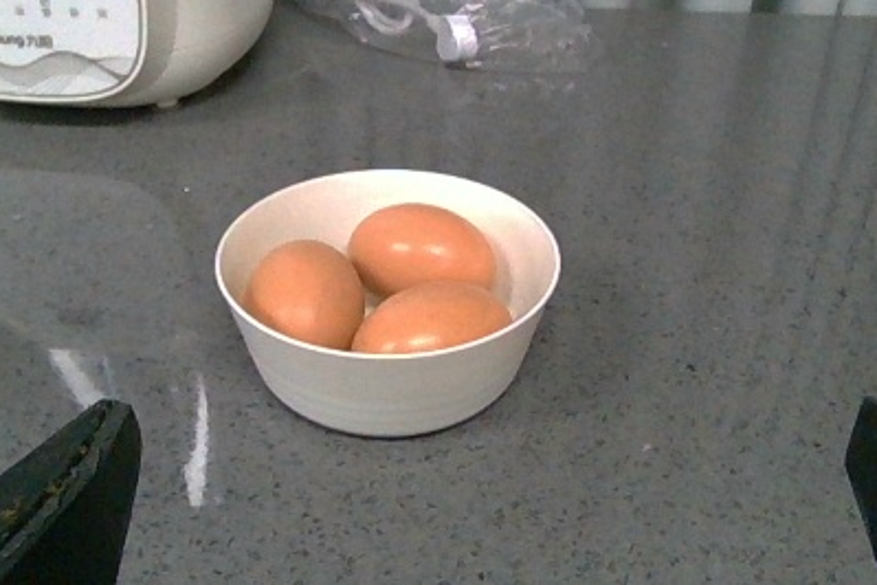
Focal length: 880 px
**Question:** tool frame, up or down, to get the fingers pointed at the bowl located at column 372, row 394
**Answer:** down

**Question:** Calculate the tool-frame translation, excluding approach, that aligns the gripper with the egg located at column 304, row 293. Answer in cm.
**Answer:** left 4.2 centimeters, down 9.6 centimeters

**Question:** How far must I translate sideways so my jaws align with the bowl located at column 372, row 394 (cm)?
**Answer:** left 1.9 centimeters

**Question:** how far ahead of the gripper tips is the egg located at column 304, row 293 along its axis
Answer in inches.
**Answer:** 6.6 inches

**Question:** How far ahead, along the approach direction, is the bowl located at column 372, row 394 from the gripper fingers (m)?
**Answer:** 0.131 meters

